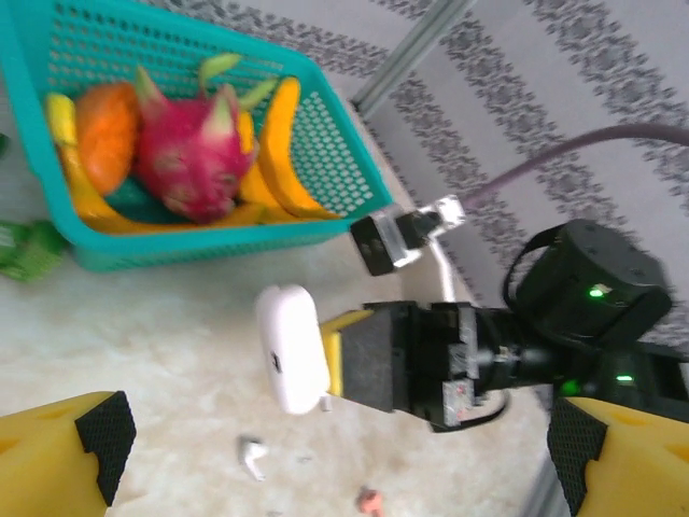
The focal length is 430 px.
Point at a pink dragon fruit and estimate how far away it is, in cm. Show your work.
Pixel: (194, 151)
Opposite edges: (190, 219), (199, 98)
Apparent span = sqrt((199 - 190)**2 + (219 - 98)**2) = 121 px
Physical span ~ 11.3 cm
Distance from the camera = focal length * physical span / apparent span = 430 * 11.3 / 121 = 40.2 cm
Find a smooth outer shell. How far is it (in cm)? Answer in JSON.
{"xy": [291, 345], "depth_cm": 19.1}
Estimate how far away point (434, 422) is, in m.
0.231
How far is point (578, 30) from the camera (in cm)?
61.3
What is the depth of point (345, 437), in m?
0.428
